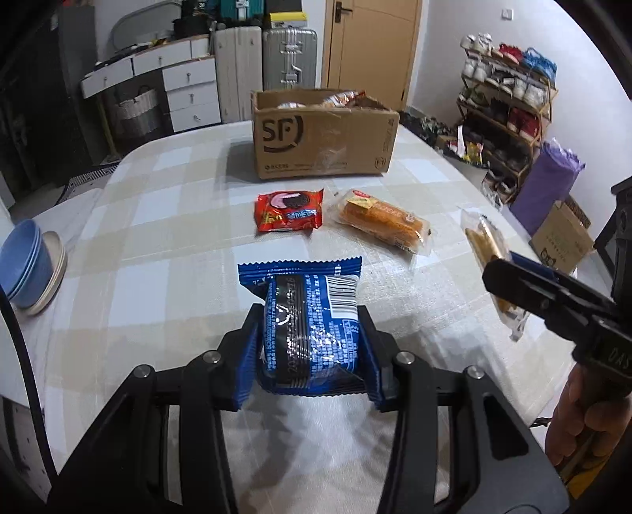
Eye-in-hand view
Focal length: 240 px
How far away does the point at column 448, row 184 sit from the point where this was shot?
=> 16.5 inches.
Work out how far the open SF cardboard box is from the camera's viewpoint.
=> 13.6 inches.
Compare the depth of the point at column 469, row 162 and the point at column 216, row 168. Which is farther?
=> The point at column 469, row 162.
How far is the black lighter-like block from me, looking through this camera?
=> Not in frame.
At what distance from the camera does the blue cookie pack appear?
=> 3.7 inches.
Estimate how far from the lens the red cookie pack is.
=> 12.0 inches.
